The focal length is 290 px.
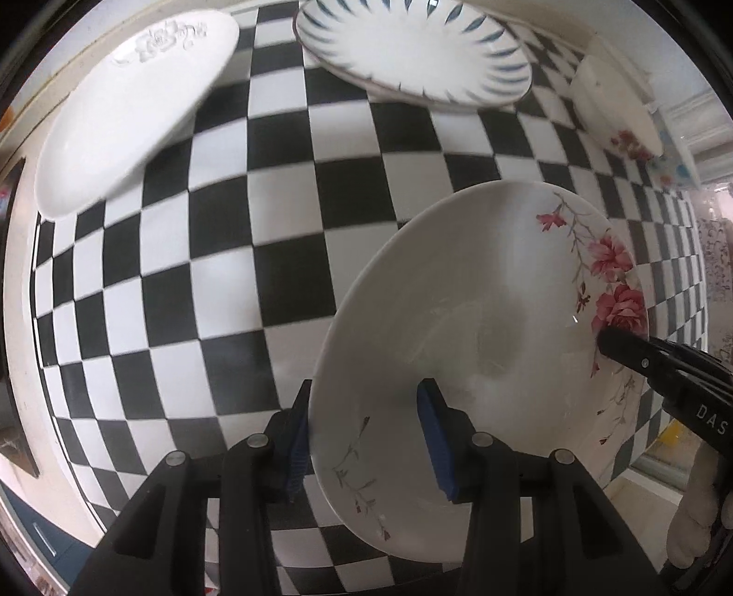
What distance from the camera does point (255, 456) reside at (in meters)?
0.067

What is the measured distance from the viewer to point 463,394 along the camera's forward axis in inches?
5.57

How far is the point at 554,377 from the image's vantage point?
5.72 inches

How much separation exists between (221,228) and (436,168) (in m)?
0.129

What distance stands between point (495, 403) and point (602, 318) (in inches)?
3.51

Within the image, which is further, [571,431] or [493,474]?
[571,431]

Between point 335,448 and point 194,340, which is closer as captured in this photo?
point 335,448

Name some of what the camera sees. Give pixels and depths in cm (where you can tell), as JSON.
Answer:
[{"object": "blue-striped plate", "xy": [412, 52]}, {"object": "black-and-white checkered cloth", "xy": [273, 256], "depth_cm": 14.3}, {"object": "white embossed plate", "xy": [129, 103]}]

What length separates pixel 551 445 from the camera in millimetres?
139

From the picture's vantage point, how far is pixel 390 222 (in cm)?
15.1

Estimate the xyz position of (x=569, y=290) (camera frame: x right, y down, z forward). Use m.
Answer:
(0.120, -0.006, 0.137)

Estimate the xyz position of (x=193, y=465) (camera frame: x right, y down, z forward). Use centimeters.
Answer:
(-5.3, 5.0, 6.2)

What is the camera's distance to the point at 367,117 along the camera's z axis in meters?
0.151

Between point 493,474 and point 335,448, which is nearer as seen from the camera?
point 493,474

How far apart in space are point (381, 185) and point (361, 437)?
5.12 inches

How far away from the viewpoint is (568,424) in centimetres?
14.0

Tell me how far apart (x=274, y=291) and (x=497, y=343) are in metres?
0.123

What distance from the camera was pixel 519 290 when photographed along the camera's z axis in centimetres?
13.6
